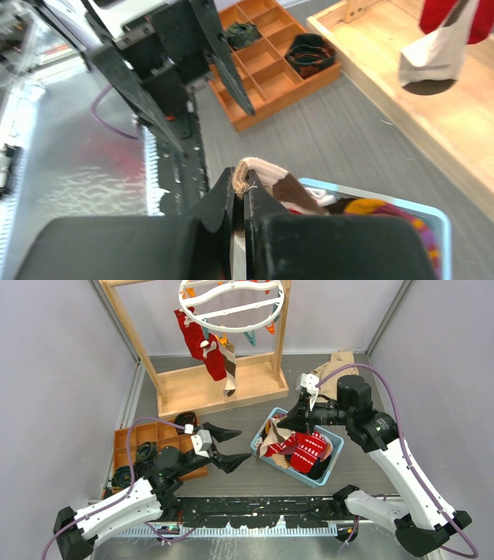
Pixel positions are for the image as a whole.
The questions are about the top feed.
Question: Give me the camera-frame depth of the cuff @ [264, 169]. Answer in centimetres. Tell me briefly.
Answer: Roughly 14.9 centimetres from the viewpoint.

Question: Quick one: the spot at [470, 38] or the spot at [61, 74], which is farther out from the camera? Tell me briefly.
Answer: That would be the spot at [61, 74].

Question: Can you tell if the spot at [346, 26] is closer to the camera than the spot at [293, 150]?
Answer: No.

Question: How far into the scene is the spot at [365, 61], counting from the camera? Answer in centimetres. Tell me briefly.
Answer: Roughly 56.2 centimetres from the viewpoint.

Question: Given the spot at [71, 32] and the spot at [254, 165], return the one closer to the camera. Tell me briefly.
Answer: The spot at [254, 165], by the look of it.

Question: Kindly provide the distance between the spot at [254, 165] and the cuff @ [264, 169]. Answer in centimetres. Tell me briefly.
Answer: Looks like 0.7 centimetres.

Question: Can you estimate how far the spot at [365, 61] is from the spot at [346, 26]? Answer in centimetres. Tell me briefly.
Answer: Approximately 12.3 centimetres.

